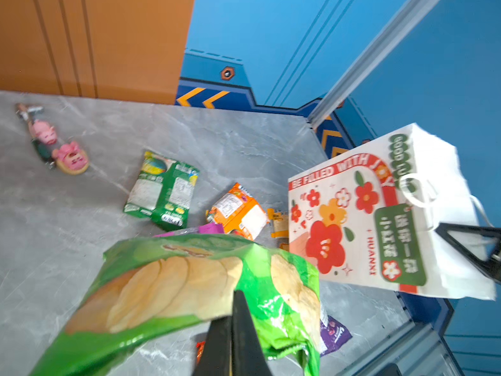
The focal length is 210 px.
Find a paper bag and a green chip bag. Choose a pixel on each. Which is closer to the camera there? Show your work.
Paper bag: pixel (364, 218), depth: about 37.2 cm
Green chip bag: pixel (161, 192), depth: about 46.6 cm
Depths: 37.2 < 46.6
Closer to the camera: paper bag
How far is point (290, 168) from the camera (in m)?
0.705
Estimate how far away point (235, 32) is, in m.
0.536
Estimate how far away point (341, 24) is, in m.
0.604
